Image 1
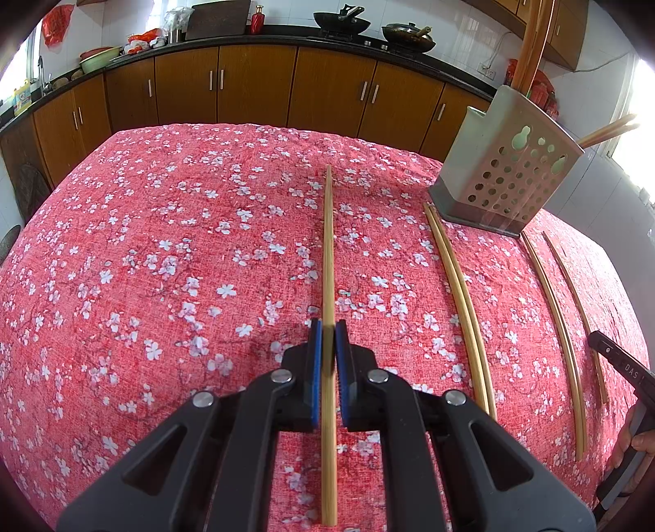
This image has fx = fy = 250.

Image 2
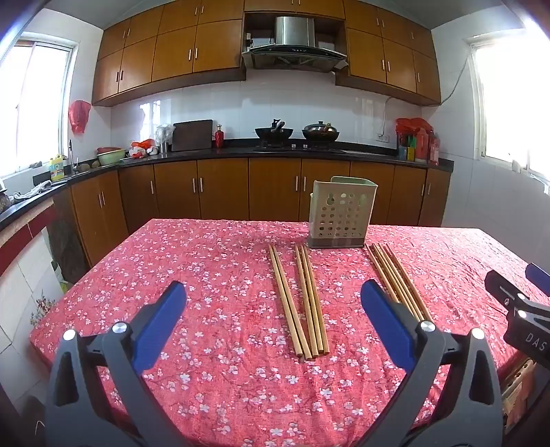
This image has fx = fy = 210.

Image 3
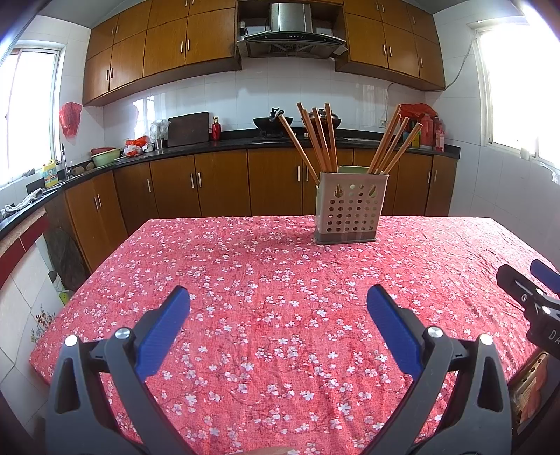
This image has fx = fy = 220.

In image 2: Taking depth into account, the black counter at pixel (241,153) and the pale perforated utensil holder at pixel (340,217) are 46.5 inches apart.
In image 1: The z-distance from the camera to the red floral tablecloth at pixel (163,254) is 5.5 inches.
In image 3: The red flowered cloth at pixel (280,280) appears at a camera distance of 12.7 inches.
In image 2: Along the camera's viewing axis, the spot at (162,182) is 57.4 inches out.
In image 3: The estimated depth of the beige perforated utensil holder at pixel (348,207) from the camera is 15.1 inches.
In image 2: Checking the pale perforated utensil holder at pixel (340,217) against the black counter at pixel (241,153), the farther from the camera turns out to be the black counter.
